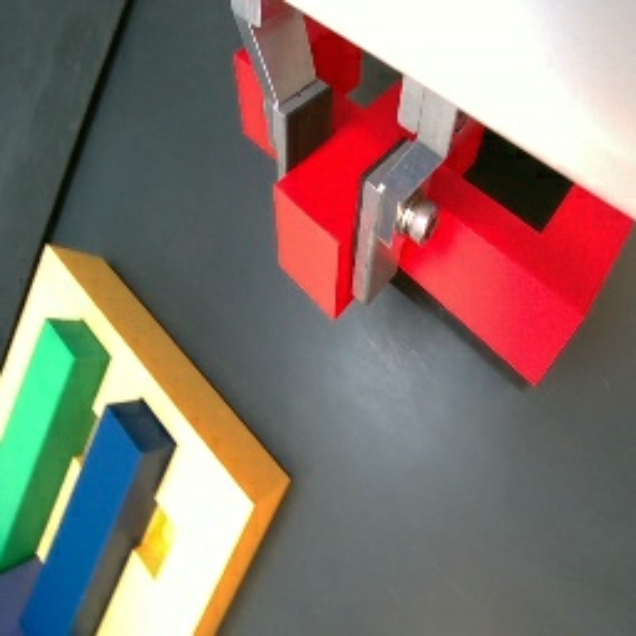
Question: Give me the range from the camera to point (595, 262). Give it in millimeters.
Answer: 129 mm

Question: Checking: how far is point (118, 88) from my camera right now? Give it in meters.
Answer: 0.359 m

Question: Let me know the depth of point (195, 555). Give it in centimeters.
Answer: 24.0 cm

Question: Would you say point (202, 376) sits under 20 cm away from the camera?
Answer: no

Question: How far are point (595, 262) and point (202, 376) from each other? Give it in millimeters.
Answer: 256 mm

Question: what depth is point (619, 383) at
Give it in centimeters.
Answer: 20.6 cm

